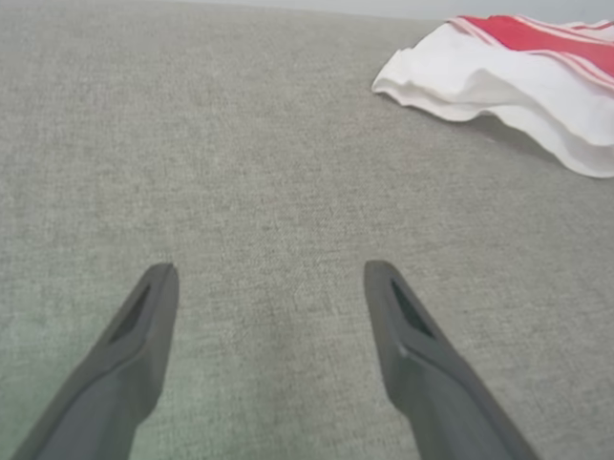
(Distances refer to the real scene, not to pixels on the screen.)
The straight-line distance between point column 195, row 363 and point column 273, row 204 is 0.066 m.
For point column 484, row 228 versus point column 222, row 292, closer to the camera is point column 222, row 292.
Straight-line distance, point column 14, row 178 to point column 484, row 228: 0.178 m.
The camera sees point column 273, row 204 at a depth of 0.177 m.
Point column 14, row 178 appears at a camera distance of 0.164 m.
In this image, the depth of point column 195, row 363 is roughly 0.134 m.
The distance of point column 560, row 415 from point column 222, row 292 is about 0.108 m.
